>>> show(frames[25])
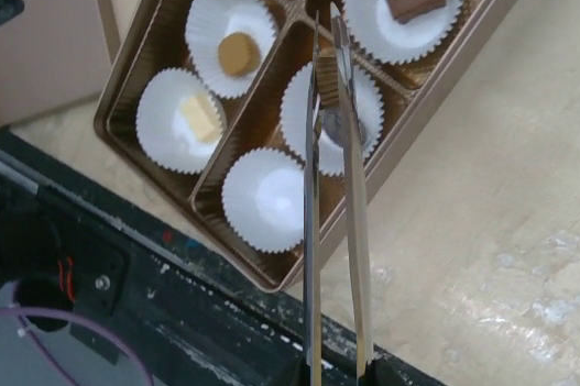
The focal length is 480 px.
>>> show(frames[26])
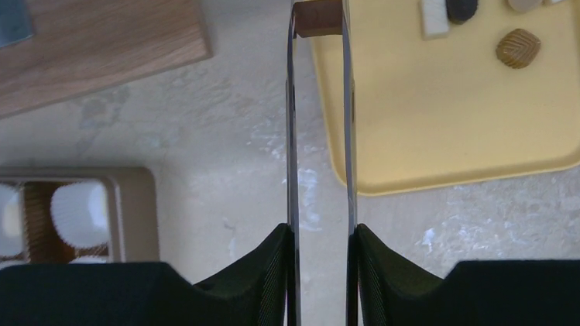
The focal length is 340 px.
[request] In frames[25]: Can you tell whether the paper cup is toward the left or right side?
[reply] right
